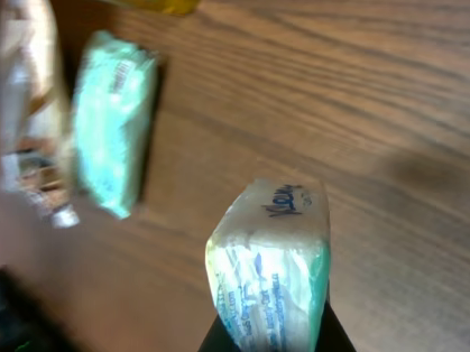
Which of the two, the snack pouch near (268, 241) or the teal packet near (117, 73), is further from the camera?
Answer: the teal packet
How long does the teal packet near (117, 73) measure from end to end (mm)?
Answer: approx. 130 mm
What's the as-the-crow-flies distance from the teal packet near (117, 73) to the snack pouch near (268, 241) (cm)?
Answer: approx. 24.1 cm
